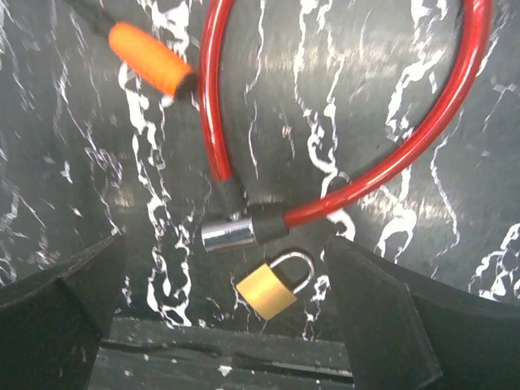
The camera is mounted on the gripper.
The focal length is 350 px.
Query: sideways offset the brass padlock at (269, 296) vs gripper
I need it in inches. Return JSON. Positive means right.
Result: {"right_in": 1.5}
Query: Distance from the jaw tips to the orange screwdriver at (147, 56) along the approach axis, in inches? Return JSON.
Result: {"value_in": 5.4}
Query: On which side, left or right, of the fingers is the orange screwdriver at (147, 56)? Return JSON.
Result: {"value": "left"}
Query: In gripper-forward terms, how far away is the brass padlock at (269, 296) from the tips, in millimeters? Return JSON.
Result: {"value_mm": 30}
